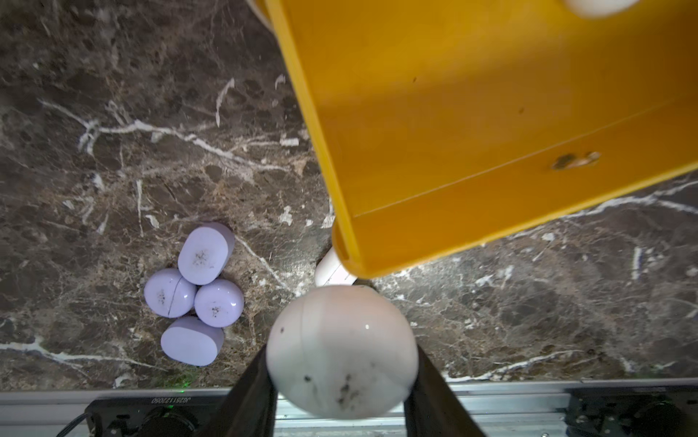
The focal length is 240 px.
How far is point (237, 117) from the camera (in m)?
0.23
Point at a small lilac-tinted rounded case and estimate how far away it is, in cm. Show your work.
Position in the image: (219, 301)
Edges: (197, 314), (241, 293)
Apparent size = sqrt((241 - 197)^2 + (314 - 293)^2) = 49 px
True size: about 5.0 cm
Depth = focal length * true size / apparent size = 240 * 5.0 / 49 = 24.5 cm
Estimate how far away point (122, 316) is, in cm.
27.4
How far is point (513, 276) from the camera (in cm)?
27.7
